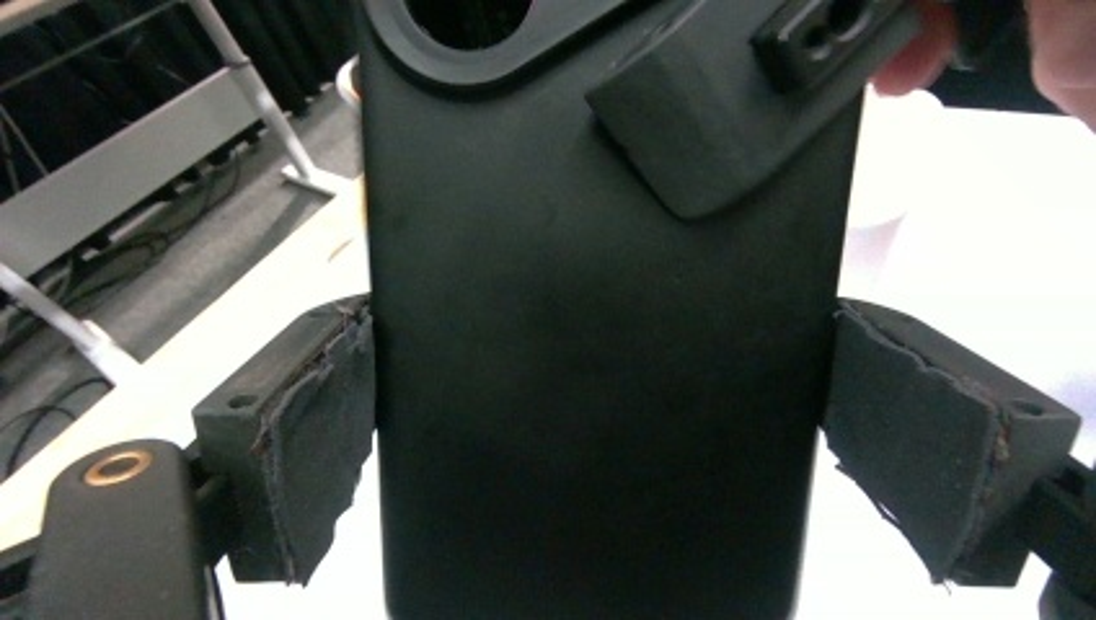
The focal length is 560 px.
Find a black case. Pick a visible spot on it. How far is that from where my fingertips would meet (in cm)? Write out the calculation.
Where the fingertips would meet: at (595, 347), depth ≈ 11.4 cm
Black case: at (606, 329), depth ≈ 8.1 cm
Forward = object depth - fingertip depth = 8.1 - 11.4 = -3.3 cm
Right of the fingertips ≈ -0.1 cm
Down from the fingertips ≈ -0.5 cm
Distance = sqrt(forward^2 + right^2 + down^2) = sqrt((-3.3)^2 + (-0.1)^2 + (-0.5)^2) = 3.3 cm
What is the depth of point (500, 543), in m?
0.087
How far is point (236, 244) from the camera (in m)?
1.675
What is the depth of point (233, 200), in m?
1.840
